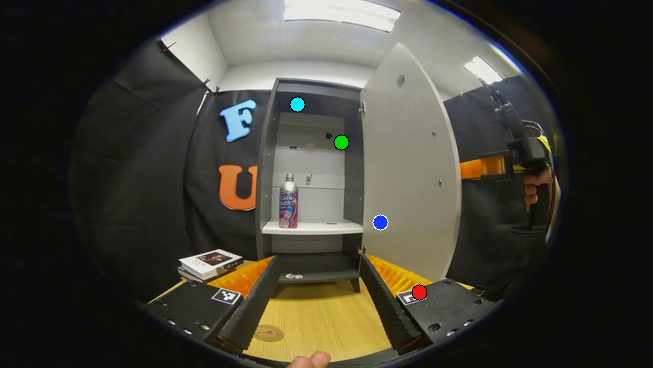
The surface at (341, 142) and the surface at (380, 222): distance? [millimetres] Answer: 529
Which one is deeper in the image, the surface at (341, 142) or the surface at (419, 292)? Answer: surface at (341, 142)
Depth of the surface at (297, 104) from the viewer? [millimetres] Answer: 639
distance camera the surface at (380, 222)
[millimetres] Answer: 439
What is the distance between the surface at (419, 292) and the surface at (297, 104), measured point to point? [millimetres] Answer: 769
